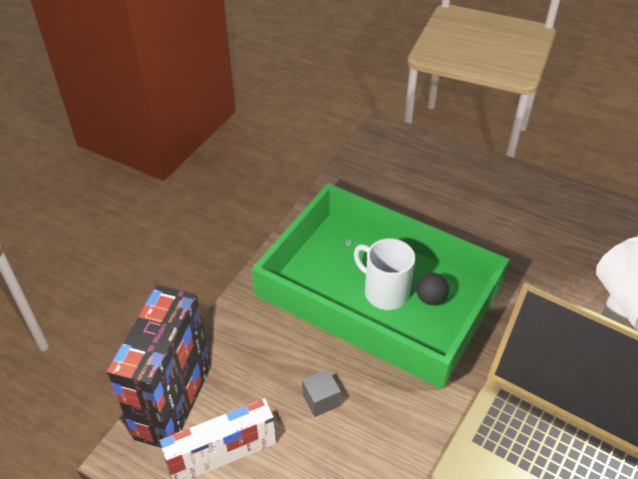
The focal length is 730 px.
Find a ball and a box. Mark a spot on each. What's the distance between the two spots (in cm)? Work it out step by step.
Ball: at (432, 288), depth ≈ 127.9 cm
Box: at (219, 441), depth ≈ 105.9 cm
Offset in the image plane ≈ 40.2 cm
Depth offset = 127.9 - 105.9 = 22.0 cm
Straight-line distance = √(offset in the image plane² + depth offset²) = √(40.2² + 22.0²) = 45.8 cm
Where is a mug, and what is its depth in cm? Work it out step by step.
Position in the image: (387, 283)
Edge pixels: (380, 241), (395, 307)
Span in pixels = √((395 - 380)² + (307 - 241)²) = 68 px
Physical span ≈ 12.2 cm
Distance = focal length × physical span / span in pixels = 730 × 12.2 / 68 = 131.0 cm
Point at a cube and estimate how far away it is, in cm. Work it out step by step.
Position in the image: (321, 392)
Edge pixels: (314, 375), (329, 410)
Span in pixels = √((329 - 314)² + (410 - 375)²) = 38 px
Physical span ≈ 6.1 cm
Distance = focal length × physical span / span in pixels = 730 × 6.1 / 38 = 117.2 cm
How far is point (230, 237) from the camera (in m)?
2.519
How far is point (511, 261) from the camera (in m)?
1.393
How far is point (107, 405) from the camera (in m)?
2.075
